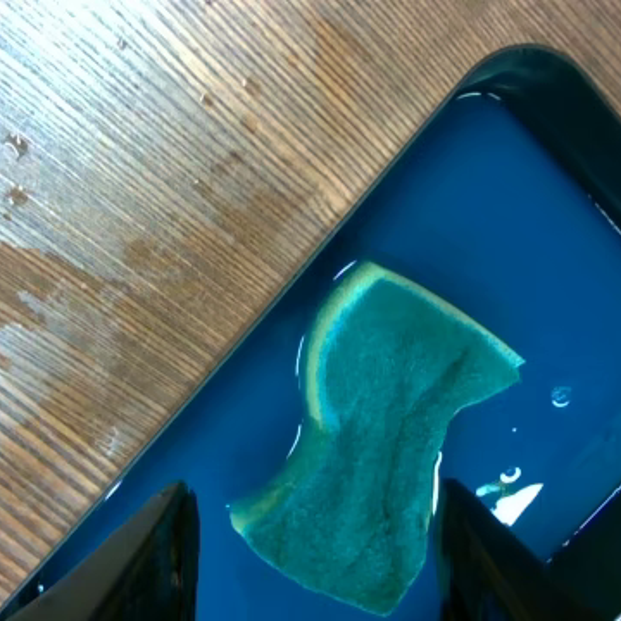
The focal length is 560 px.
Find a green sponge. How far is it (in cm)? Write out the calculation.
Position in the image: (406, 361)
Edges: (297, 582), (441, 299)
Apparent span = sqrt((441 - 297)^2 + (582 - 299)^2) = 318 px
Real span ≈ 11.5 cm
Depth = focal length * real span / apparent span = 560 * 11.5 / 318 = 20.3 cm
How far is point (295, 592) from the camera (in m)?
0.235
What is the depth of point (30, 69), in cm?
18.0
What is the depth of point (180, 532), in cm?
8.6
